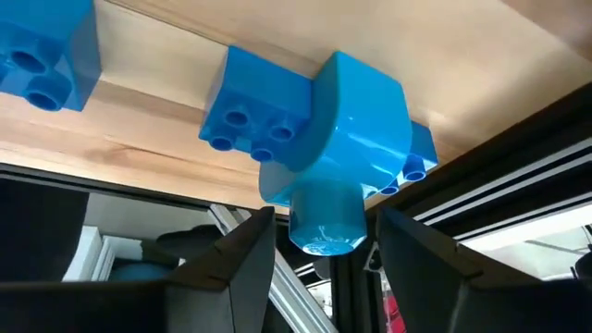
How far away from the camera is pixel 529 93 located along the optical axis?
11.8cm

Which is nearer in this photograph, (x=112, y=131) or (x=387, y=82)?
(x=387, y=82)

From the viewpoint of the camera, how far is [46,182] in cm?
18.0

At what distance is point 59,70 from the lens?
0.082m

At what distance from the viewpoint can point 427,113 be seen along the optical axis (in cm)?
12.7

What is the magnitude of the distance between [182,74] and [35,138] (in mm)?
93

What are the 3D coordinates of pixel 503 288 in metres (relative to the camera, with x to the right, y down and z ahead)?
(0.033, 0.020, 0.049)

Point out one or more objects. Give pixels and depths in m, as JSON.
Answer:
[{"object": "rounded blue block", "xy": [347, 152], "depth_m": 0.093}]

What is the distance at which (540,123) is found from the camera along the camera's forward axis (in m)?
0.125

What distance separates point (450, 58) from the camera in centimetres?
10.2

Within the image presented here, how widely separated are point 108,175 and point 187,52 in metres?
0.114

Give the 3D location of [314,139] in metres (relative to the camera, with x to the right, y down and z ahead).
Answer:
(0.004, -0.009, 0.097)

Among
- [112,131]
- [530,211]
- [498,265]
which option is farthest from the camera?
[530,211]

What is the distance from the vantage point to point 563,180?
0.143 m

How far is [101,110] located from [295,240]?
9.9 centimetres

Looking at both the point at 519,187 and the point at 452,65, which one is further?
the point at 519,187

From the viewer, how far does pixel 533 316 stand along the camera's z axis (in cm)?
4.3

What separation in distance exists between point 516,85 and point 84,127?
0.183m
